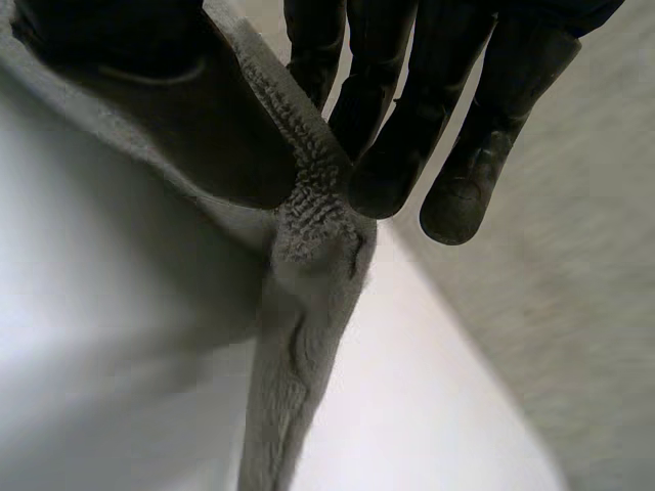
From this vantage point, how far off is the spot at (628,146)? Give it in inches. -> About 21.3 in
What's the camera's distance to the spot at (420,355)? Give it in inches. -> About 20.3 in
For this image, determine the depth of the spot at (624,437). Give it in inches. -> About 22.4 in
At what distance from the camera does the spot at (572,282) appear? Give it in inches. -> About 23.1 in
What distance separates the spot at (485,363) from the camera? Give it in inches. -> About 25.8 in
